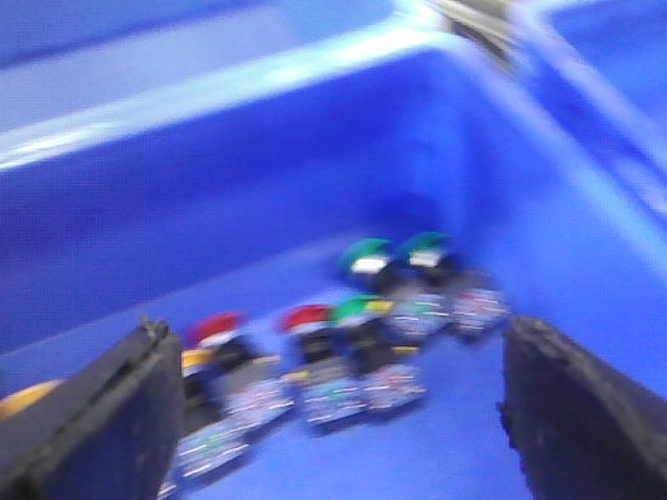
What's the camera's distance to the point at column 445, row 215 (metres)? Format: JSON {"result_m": 0.456}
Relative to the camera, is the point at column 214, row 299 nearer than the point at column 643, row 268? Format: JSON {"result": false}
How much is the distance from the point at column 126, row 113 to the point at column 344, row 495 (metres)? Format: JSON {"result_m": 0.246}
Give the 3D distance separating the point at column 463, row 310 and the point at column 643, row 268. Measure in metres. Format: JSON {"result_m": 0.135}
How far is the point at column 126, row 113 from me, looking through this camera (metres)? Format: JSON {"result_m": 0.328}
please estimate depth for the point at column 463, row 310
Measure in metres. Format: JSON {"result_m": 0.408}
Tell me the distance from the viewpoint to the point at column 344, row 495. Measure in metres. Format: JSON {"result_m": 0.369}
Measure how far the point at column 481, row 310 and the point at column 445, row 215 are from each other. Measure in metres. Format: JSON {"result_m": 0.082}
